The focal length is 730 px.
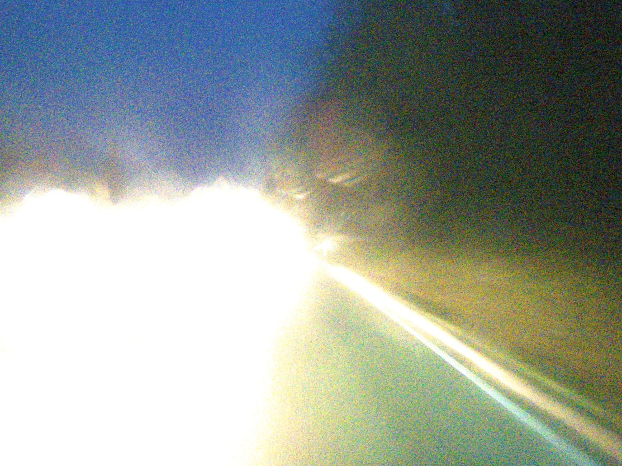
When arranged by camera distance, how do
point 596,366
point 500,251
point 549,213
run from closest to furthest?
point 596,366, point 500,251, point 549,213

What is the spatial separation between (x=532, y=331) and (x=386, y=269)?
49.5 feet

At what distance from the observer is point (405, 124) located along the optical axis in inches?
1461

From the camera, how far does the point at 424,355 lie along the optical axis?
9365 millimetres

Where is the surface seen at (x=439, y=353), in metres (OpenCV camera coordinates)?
(1.73, 1.54, 9.82)

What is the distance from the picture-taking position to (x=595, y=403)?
6311 mm

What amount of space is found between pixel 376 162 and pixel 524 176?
24.5 meters

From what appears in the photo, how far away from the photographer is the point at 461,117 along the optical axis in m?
26.6

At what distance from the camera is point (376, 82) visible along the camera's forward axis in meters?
30.3

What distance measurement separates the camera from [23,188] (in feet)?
181

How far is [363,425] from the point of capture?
608cm

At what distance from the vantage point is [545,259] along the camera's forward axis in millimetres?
16171

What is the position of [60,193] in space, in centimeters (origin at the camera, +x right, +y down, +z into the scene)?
(-398, -60, 1158)

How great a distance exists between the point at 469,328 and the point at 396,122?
87.5 feet

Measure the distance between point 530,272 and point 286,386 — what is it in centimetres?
981

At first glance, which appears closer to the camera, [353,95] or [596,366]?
[596,366]

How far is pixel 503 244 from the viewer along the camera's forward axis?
2075cm

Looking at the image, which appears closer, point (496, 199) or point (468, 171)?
point (496, 199)

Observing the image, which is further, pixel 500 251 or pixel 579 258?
pixel 500 251

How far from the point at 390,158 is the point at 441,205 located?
12557 mm

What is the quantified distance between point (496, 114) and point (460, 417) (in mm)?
22304

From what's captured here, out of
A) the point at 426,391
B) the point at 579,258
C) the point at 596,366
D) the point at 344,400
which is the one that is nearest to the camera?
the point at 344,400

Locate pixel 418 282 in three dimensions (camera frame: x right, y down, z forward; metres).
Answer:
(3.13, 1.38, 21.29)
